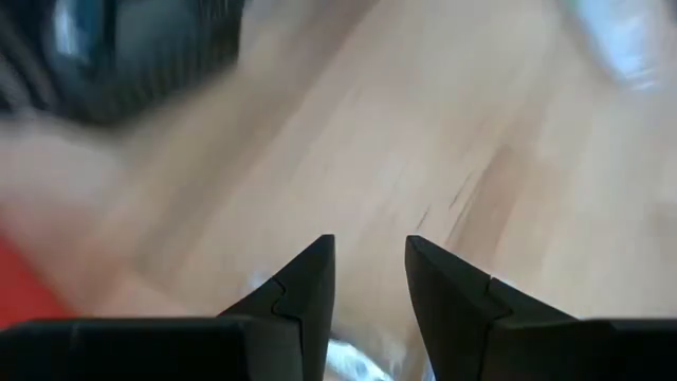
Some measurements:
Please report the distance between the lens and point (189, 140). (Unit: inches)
About 7.2 inches from the camera.
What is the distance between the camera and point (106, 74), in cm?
Somewhere near 18.7 centimetres.
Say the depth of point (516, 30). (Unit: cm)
It's 22.2 centimetres away.
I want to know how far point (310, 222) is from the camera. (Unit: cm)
Roughly 17.8 centimetres from the viewpoint.
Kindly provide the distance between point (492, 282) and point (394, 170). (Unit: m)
My estimate is 0.122 metres.
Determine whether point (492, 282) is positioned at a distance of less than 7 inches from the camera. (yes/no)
yes
